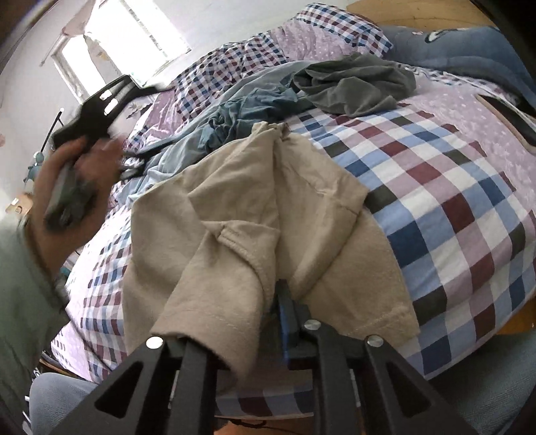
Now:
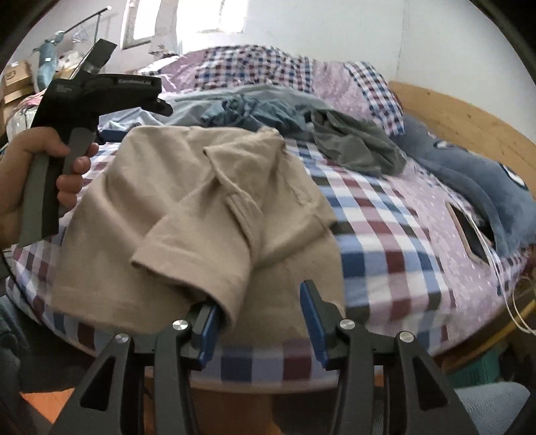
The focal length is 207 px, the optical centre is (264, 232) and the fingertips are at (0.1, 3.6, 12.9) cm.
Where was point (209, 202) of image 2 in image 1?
[217, 245]
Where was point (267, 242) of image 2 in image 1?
[296, 266]
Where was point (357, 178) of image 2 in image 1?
[374, 121]
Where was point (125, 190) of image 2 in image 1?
[149, 269]
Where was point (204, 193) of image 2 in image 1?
[209, 239]
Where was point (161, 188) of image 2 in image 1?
[176, 253]
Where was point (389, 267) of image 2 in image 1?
[453, 224]
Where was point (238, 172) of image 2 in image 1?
[230, 203]
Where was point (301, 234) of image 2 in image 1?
[329, 239]
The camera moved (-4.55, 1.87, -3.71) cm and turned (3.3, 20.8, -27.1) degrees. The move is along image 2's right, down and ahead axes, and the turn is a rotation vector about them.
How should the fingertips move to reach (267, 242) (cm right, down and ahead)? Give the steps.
In image 1: (296, 266)
Lens distortion: small
Corrected for the turn = (296, 266) rotated by (-3.3, -20.8, 27.1) degrees = (200, 272)
Shift in x = 200 - 267 = -67 px
Pixels from centre = 200 - 264 = -64 px
Depth = (focal length * move right - pixels from centre * move ahead) / shift = (207 * (-4.55) - (-64) * (-3.71)) / (-67) = (-941.85 - 237.44) / (-67) = -1179.29 / (-67) = 17.6 cm
Right of the camera = (x - centre x) * depth / focal length = (267 - 264) * 17.6 / 207 = 0.3 cm
Down from the camera = (y - centre y) * depth / focal length = (242 - 232) * 17.6 / 207 = 0.9 cm
Offset = (right, down, depth) - fingertips = (0.3, 0.9, 17.6) - (0.1, 3.6, 12.9) = (0.2, -2.7, 4.7) cm
Between the fingers? no
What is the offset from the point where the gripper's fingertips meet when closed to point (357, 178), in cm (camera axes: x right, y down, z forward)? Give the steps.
In image 1: (374, 121)
Lens distortion: too large to triangulate
Depth by eye: about 30.9 cm
Right of the camera: about 15.4 cm
Down from the camera: about -9.0 cm
Offset = (right, down, depth) - fingertips = (15.4, -9.0, 30.9) - (0.1, 3.6, 12.9) = (15.3, -12.6, 18.0) cm
Between the fingers? no
